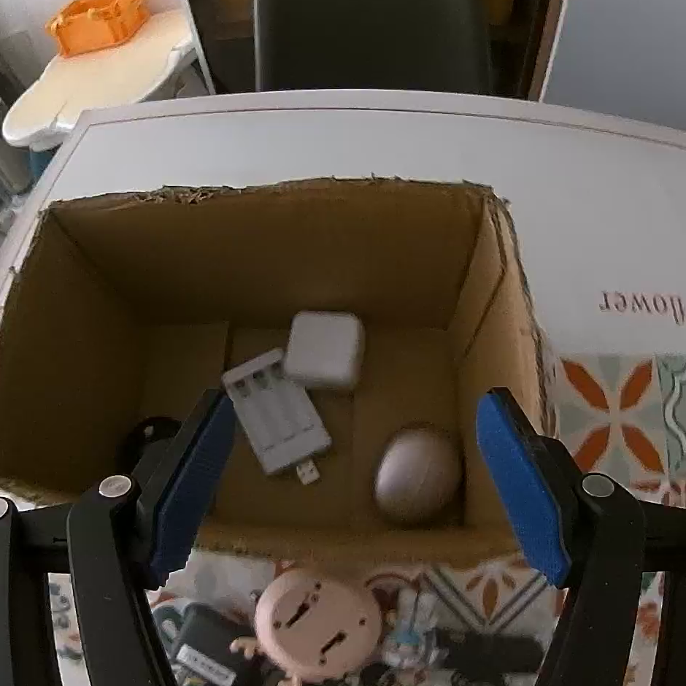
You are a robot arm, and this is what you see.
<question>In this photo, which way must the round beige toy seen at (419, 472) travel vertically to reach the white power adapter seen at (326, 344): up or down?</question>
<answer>Up</answer>
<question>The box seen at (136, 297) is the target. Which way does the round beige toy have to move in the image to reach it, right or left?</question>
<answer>Left</answer>
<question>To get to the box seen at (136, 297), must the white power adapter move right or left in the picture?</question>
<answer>Left</answer>
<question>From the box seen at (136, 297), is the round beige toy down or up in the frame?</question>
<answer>Down</answer>
